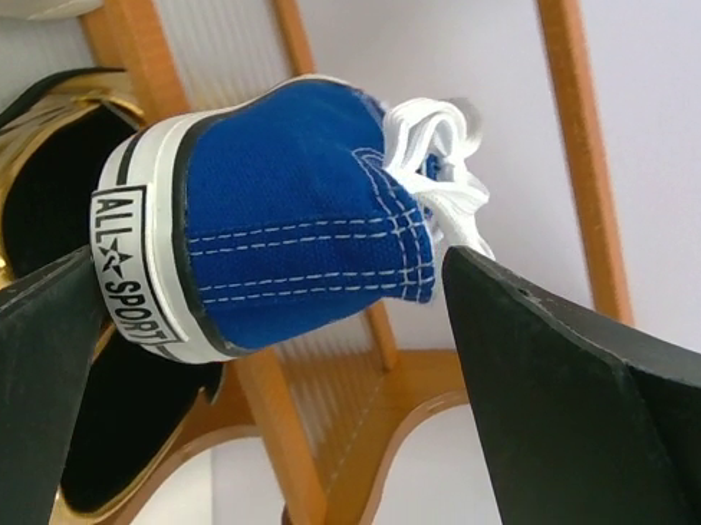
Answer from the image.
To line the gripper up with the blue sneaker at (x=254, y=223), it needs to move 4 millimeters to the left.
